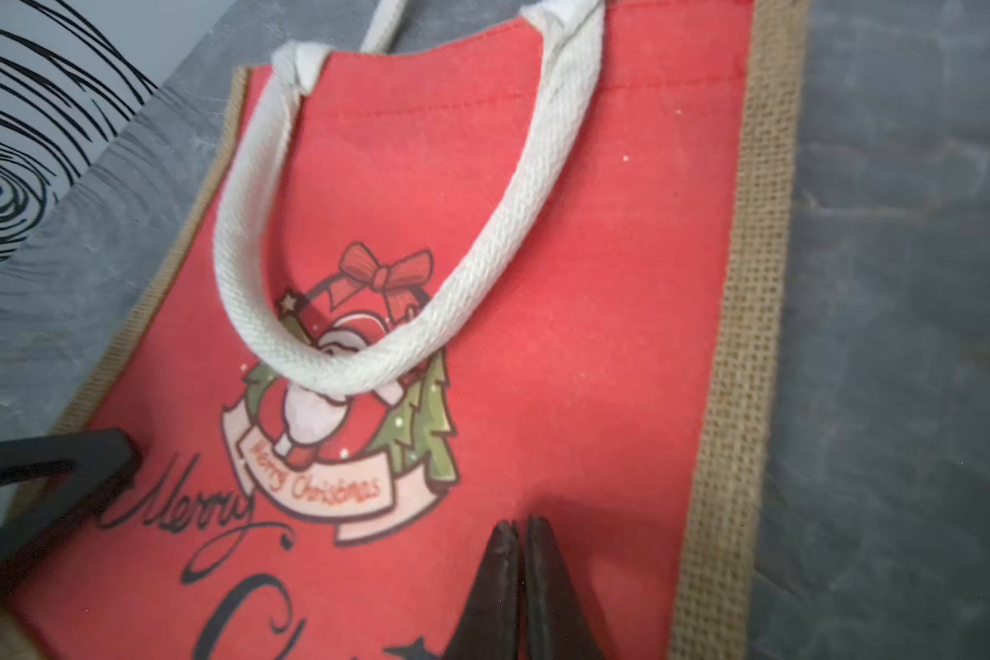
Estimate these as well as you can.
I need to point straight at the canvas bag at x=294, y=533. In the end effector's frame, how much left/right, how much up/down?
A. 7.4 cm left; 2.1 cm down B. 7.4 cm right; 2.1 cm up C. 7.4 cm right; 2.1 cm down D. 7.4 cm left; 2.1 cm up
A
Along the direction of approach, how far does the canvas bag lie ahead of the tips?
1.6 cm
